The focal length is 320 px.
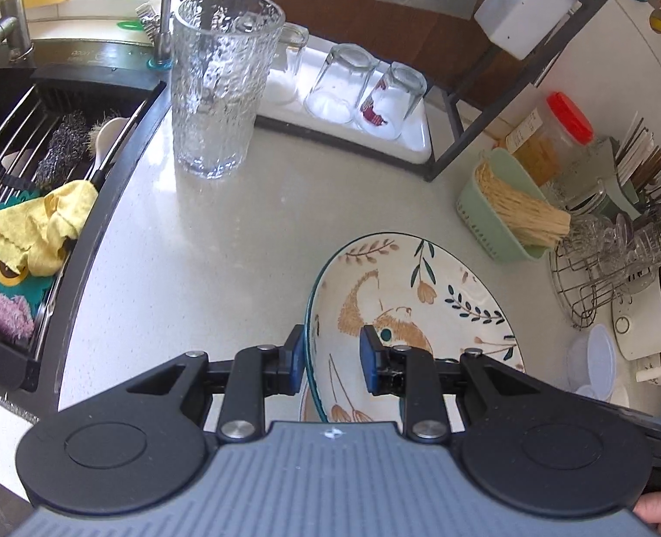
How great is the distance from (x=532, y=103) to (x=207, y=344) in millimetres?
541

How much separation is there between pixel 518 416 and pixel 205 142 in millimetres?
267

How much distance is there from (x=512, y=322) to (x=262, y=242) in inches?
11.85

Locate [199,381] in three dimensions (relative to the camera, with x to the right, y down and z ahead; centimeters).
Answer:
(-3.7, 3.2, 8.3)

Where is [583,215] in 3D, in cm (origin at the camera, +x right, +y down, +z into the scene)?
(38.4, -7.7, 38.0)

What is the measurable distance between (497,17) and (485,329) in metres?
0.26

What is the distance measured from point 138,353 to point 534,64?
407 mm

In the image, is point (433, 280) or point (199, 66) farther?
point (433, 280)

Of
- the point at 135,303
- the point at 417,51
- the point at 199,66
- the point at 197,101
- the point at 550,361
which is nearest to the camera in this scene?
the point at 199,66

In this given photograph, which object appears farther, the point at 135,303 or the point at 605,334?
the point at 605,334

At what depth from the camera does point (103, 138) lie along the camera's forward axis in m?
0.29

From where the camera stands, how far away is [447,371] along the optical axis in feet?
0.32

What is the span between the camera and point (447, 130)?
437mm

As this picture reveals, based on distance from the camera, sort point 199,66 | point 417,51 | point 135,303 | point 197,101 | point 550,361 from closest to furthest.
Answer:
point 199,66, point 197,101, point 135,303, point 417,51, point 550,361

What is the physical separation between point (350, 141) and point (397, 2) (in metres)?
0.16

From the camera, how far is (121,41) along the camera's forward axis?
303 mm

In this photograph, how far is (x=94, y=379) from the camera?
7.44 inches

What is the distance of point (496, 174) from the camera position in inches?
14.64

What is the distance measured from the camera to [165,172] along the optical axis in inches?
10.51

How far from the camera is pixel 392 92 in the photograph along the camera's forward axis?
0.32m

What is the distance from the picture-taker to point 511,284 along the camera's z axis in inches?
14.55

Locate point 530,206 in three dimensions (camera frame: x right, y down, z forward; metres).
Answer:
(0.237, -0.072, 0.328)
